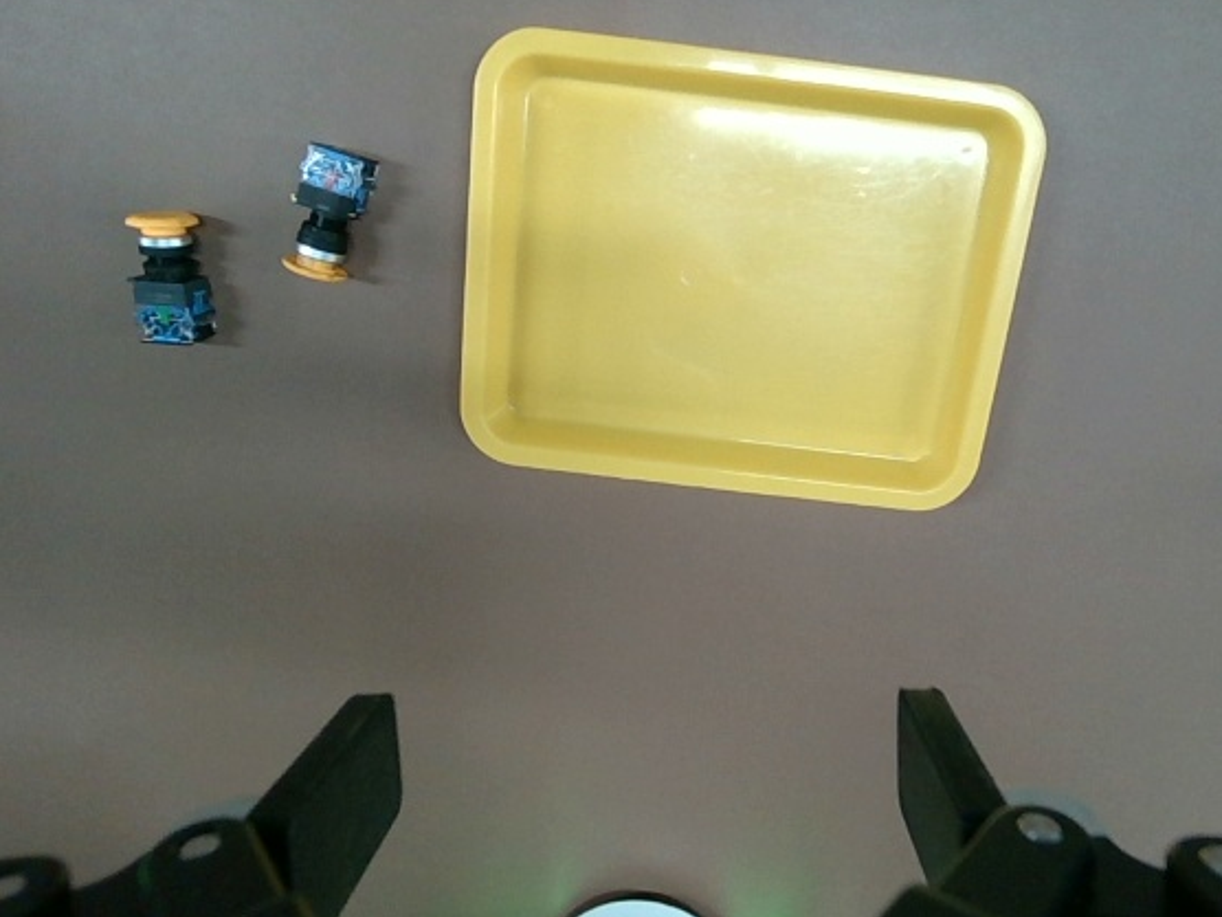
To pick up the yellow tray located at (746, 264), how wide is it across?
About 33.1 centimeters
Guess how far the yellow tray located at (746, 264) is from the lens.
About 54.0 centimeters
